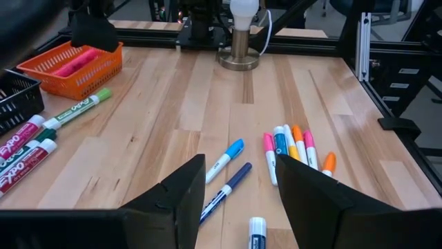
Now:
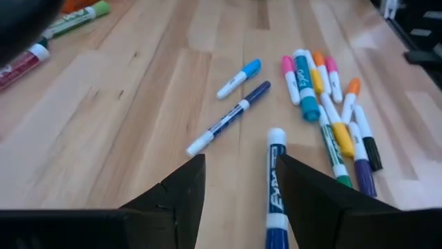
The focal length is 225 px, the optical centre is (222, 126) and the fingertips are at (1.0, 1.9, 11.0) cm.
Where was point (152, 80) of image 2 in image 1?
[146, 166]
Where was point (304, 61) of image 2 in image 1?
[283, 138]
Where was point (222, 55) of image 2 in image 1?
[209, 135]
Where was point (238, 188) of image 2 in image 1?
out of view
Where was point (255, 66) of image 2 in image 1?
[238, 146]
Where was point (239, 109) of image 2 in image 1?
[221, 196]
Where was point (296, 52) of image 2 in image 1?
[276, 128]
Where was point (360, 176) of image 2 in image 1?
out of view
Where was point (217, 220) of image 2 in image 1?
out of view
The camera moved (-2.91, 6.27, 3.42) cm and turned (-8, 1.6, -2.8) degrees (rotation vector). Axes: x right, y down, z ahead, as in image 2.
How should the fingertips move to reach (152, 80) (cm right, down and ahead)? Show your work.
Same point in image 1: (146, 166)
Lens distortion: small
With the camera's turn undone = (146, 166) rotated by (8, -1.6, 2.8) degrees = (139, 131)
Shift in y = 131 − 80 = 51 px
Pixels from centre = 131 − 126 = 5 px
Depth = (focal length × move down − pixels from centre × move ahead) ÷ shift = (225 × 6.27 − 5 × 3.42) ÷ 51 = (1410.75 − 17.1) ÷ 51 = 1393.65 ÷ 51 = 27.3 cm
Right of the camera = (x − centre x) × depth ÷ focal length = (152 − 222) × 27.3 ÷ 225 = -8.5 cm
Down from the camera = (y − centre y) × depth ÷ focal length = (80 − 126) × 27.3 ÷ 225 = -5.6 cm
From the fingertips = (right, down, depth) − fingertips = (-8.5, -5.6, 27.3) − (1.0, 1.9, 11.0) = (-9.5, -7.5, 16.3) cm
Is that point where the fingertips would close? no
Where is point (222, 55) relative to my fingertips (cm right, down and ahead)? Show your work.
Same point in image 1: (209, 135)
Lens distortion: small
With the camera's turn undone = (209, 135) rotated by (8, -1.6, 2.8) degrees = (203, 103)
Shift in y = 103 − 55 = 48 px
Pixels from centre = 103 − 126 = -23 px
Depth = (focal length × move down − pixels from centre × move ahead) ÷ shift = (225 × 6.27 − (-23) × 3.42) ÷ 48 = (1410.75 − (-78.66)) ÷ 48 = 1489.41 ÷ 48 = 31.0 cm
Right of the camera = (x − centre x) × depth ÷ focal length = (222 − 222) × 31.0 ÷ 225 = 0.0 cm
Down from the camera = (y − centre y) × depth ÷ focal length = (55 − 126) × 31.0 ÷ 225 = -9.8 cm
From the fingertips = (right, down, depth) − fingertips = (0.0, -9.8, 31.0) − (1.0, 1.9, 11.0) = (-1.0, -11.7, 20.0) cm
Is that point where the fingertips would close? no
